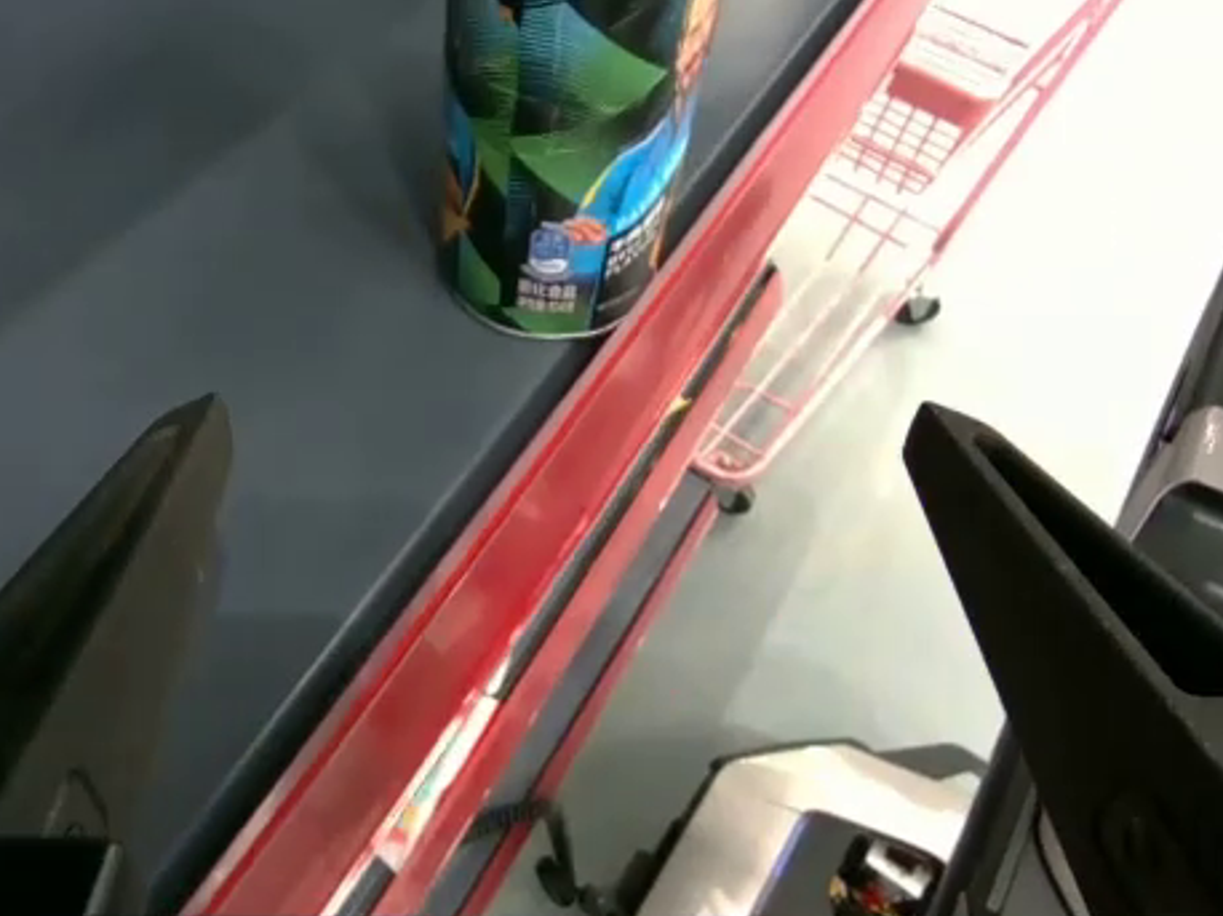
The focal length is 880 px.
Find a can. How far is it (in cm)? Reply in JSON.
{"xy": [572, 44], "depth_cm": 18.1}
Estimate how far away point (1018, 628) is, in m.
0.101
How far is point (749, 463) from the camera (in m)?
1.303
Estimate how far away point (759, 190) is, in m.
0.318
